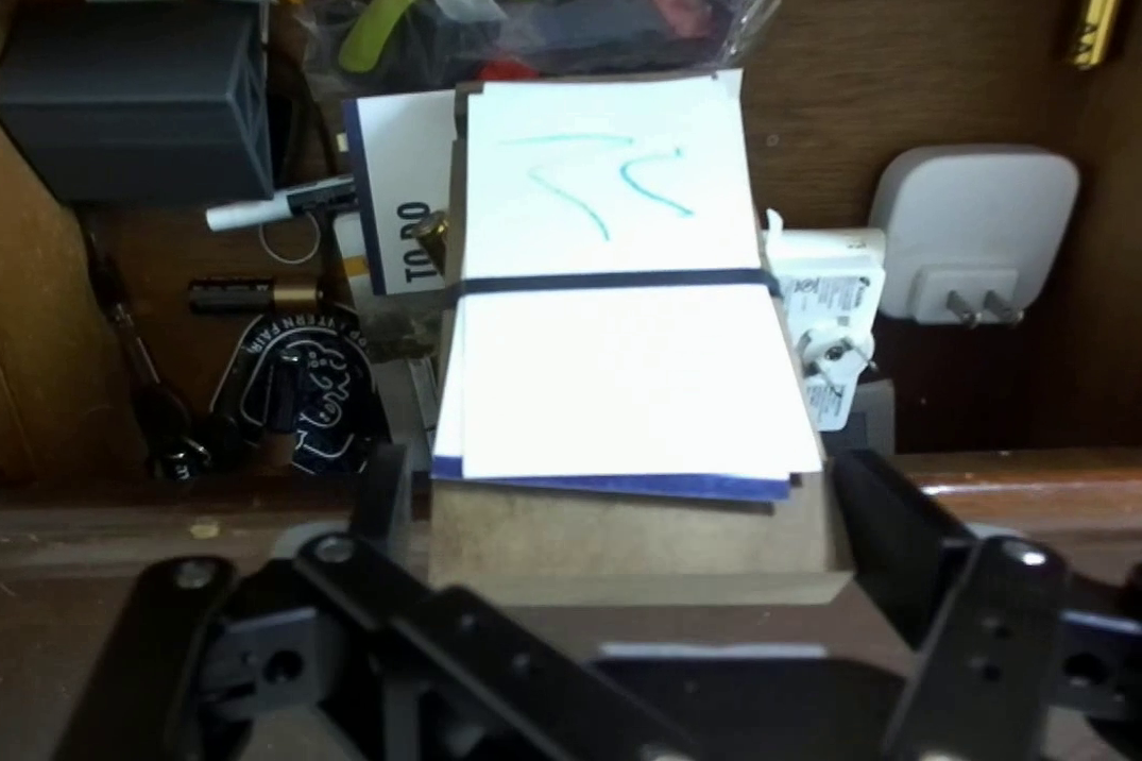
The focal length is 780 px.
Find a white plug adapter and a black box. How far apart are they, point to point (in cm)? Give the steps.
White plug adapter: at (974, 201), depth ≈ 25.5 cm
Black box: at (124, 95), depth ≈ 23.0 cm
Gap across the image ≈ 26.8 cm
Depth gap = 25.5 - 23.0 = 2.5 cm
Distance = √(gap across the image² + depth gap²) = √(26.8² + 2.5²) = 26.9 cm
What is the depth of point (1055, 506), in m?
0.180
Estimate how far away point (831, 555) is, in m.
0.146
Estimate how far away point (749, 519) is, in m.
0.151
